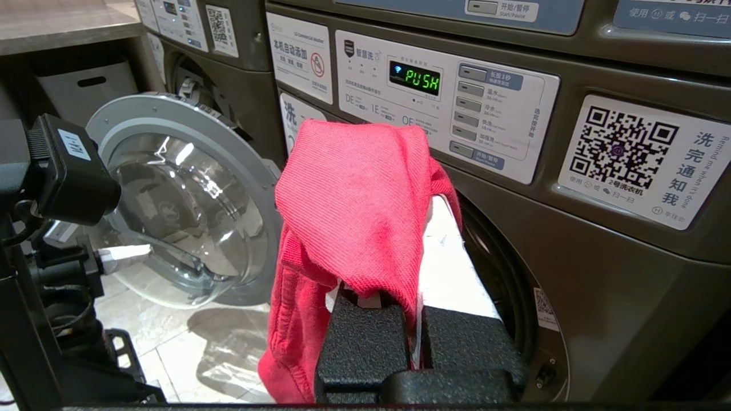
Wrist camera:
Question: What is the distance between the camera and the spot at pixel [187, 373]?
Answer: I'd say 1099 millimeters.

Question: How far from the camera would you say the spot at pixel [462, 30] is?
Answer: It's about 339 millimeters away.

Question: I'd like to know how much farther the spot at pixel [377, 105] is than the spot at pixel [555, 89] from where the camera is.
Answer: Roughly 151 millimeters farther from the camera.

Question: The spot at pixel [579, 242] vs the spot at pixel [643, 165]: is the first one farther from the camera? Yes or no?
Answer: yes

Question: Between the spot at pixel [579, 242] and the spot at pixel [175, 71], how far is it?
Answer: Just about 1002 millimeters.

Question: how far the spot at pixel [643, 165] from the spot at pixel [377, 105]
Answer: About 279 millimeters.

Question: Please report the distance between the lens and the spot at pixel [175, 71].
Answer: Maybe 959 millimeters.

Question: Distance of the spot at pixel [555, 89] relative to the spot at pixel [187, 373]?
Answer: Roughly 1215 millimeters.

